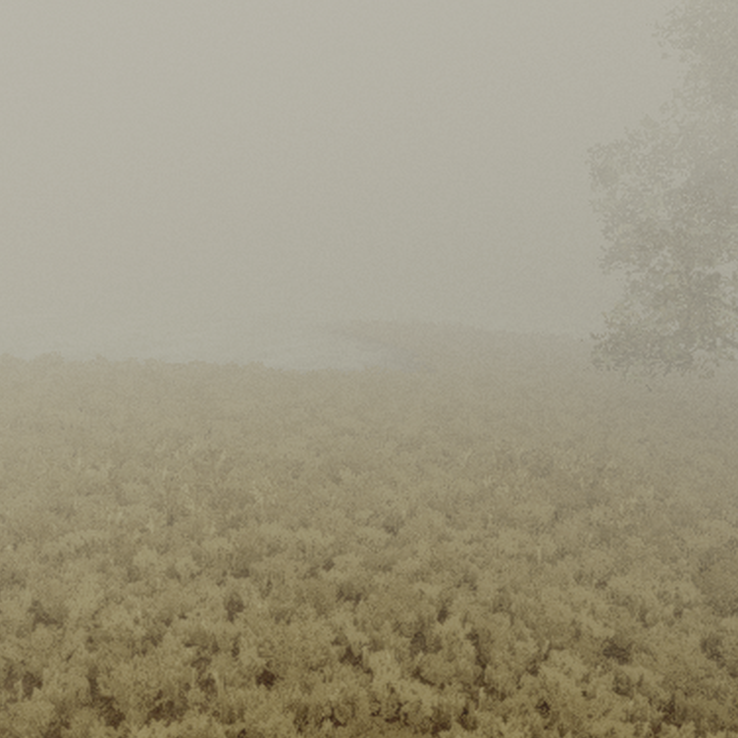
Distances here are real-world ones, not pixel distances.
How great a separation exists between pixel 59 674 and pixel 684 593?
385 inches

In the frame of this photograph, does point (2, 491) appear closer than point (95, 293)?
Yes

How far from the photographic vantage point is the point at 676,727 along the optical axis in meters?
7.69

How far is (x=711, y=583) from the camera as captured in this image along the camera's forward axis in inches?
452

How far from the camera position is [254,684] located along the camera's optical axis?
288 inches

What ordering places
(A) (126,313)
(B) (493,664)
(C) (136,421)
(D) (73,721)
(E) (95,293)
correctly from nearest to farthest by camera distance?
(D) (73,721), (B) (493,664), (C) (136,421), (A) (126,313), (E) (95,293)

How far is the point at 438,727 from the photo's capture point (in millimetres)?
7569

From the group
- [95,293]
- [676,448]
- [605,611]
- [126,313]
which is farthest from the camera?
[95,293]

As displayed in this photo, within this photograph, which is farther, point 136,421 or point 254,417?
point 254,417

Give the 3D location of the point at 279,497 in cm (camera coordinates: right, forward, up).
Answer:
(-181, 1221, -258)

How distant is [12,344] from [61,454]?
1577cm

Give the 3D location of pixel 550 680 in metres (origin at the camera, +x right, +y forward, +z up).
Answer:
(2.25, 8.07, -3.96)

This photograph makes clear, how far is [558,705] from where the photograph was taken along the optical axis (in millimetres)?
7642

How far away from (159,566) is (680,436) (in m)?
18.9

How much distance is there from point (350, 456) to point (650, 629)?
24.0ft

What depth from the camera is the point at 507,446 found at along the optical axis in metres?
17.3

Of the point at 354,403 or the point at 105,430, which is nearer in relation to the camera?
the point at 105,430

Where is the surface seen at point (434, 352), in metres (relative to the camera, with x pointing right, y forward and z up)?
(3.05, 31.73, 0.72)

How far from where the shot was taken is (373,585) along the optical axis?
10.2 meters

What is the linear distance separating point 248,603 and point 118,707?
111 inches

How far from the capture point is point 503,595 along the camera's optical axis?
1056cm

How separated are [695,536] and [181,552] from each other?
1002cm
